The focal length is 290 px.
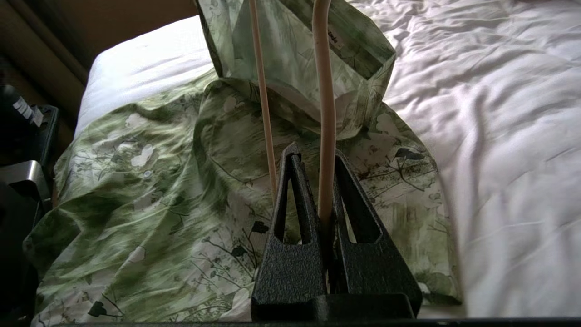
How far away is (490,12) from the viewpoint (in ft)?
1.881

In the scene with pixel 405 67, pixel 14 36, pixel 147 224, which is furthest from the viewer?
pixel 14 36

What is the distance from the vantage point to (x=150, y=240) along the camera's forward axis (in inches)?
14.45

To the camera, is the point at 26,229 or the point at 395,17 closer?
the point at 26,229

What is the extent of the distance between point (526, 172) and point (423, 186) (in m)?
0.122

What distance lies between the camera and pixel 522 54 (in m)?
0.477

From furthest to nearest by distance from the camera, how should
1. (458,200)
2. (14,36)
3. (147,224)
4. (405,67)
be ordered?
1. (14,36)
2. (405,67)
3. (147,224)
4. (458,200)

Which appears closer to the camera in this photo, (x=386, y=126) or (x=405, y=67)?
(x=386, y=126)

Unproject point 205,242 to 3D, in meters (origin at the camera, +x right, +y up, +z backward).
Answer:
(-0.107, -0.097, -0.364)

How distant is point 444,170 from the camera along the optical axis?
0.360m

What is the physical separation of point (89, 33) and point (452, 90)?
159.9 centimetres

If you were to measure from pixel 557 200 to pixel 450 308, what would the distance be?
0.579ft

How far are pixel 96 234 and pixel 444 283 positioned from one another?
432mm

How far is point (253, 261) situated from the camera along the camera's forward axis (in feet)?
1.113

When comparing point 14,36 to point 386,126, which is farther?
point 14,36

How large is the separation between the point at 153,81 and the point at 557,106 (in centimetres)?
73.7

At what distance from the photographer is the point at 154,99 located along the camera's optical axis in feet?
1.889

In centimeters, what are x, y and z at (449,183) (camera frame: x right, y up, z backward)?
(18.9, -2.3, -34.8)

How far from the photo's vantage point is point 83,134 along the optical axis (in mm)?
553

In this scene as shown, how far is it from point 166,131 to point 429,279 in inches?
18.15

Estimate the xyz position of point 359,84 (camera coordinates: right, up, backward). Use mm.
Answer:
(84, 100, -362)

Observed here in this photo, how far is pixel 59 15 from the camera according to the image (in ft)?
4.143

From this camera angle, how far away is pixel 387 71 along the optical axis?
37.6 cm
